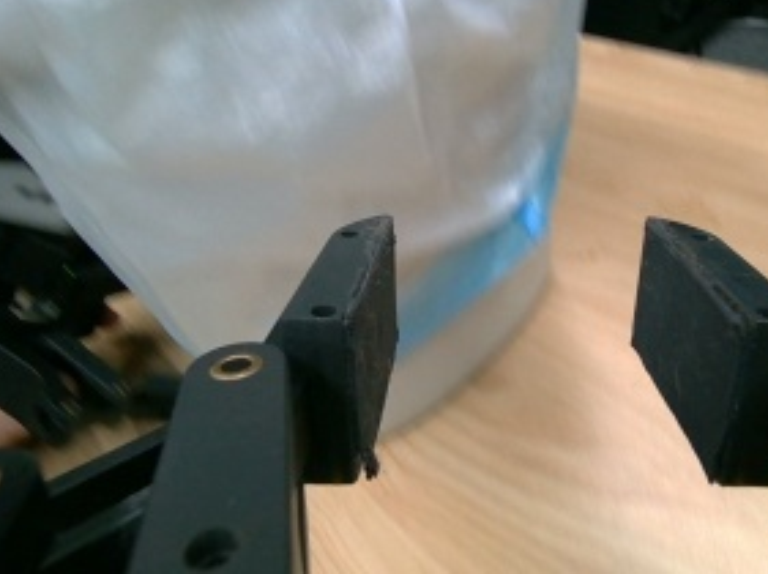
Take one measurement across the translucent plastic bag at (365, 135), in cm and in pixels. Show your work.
True span ≈ 18.3 cm
Endpoints: (6, 135), (564, 135)
Span in pixels = 564 − 6 = 558 px
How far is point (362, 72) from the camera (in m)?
0.150
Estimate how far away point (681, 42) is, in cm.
165.8
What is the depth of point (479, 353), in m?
0.298
